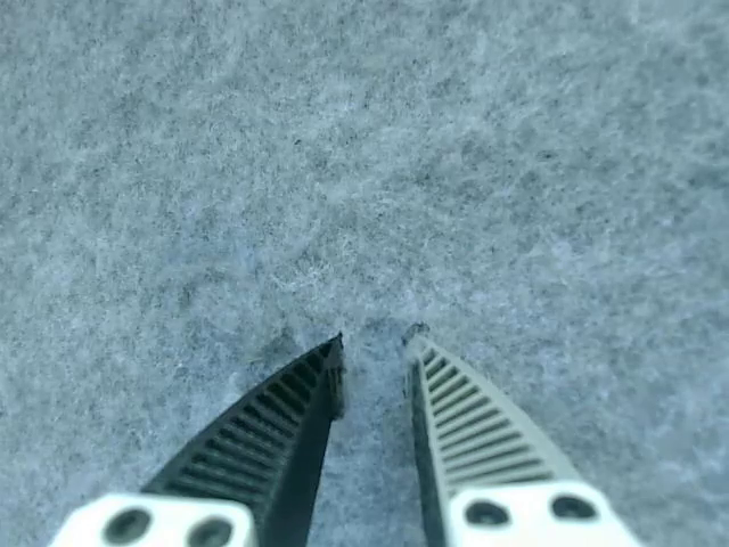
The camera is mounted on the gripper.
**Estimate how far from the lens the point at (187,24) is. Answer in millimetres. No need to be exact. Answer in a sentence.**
Relative to the camera, the point at (187,24) sits at a depth of 156 mm.

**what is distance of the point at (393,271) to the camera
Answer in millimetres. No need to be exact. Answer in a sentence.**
The point at (393,271) lies at roughly 129 mm from the camera.

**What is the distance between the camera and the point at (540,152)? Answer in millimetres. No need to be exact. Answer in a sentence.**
In this image, the depth of the point at (540,152) is roughly 116 mm.

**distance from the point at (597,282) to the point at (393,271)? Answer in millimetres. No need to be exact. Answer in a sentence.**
Going straight from the point at (597,282) to the point at (393,271) covers 47 mm.

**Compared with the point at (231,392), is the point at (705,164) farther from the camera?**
no

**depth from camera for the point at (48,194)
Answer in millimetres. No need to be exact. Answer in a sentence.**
The depth of the point at (48,194) is 181 mm.

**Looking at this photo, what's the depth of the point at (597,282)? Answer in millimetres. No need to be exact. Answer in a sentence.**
The estimated depth of the point at (597,282) from the camera is 111 mm.

